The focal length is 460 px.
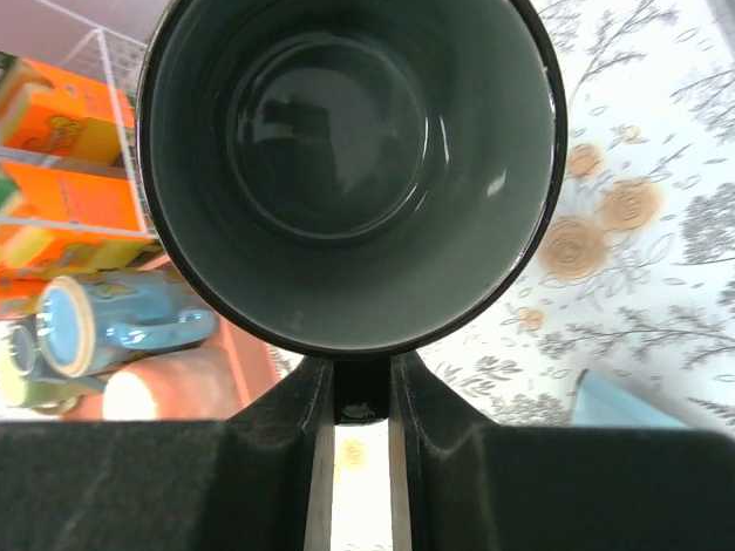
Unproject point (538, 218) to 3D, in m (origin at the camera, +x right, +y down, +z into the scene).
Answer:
(0.038, -0.012, 0.101)

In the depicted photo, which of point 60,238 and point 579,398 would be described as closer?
point 579,398

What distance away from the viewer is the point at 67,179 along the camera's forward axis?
400mm

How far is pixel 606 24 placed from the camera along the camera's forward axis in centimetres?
27.7

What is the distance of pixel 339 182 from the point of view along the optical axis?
13.1cm

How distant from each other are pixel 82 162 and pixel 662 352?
0.533 metres

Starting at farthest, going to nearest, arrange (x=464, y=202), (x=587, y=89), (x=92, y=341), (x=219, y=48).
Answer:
(x=92, y=341) > (x=587, y=89) > (x=464, y=202) > (x=219, y=48)

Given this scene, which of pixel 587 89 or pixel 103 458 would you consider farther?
pixel 587 89

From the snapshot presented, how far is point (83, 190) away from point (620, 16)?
43.4 cm

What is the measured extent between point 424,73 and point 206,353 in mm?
365

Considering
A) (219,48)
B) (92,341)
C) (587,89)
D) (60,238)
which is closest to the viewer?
(219,48)

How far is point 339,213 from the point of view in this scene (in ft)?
0.443

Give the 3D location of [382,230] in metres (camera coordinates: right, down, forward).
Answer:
(0.004, -0.013, 0.136)

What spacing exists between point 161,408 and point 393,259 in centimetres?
30.2

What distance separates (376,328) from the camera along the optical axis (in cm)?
11.3

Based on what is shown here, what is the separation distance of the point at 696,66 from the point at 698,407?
0.631ft

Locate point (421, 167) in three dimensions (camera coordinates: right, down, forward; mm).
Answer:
(15, -30, 129)

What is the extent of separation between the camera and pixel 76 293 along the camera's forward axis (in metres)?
0.358

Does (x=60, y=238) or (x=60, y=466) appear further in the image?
(x=60, y=238)

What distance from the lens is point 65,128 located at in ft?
1.380

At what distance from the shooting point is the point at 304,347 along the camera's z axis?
107mm

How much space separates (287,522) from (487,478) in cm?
3.5

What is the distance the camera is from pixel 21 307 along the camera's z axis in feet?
1.660
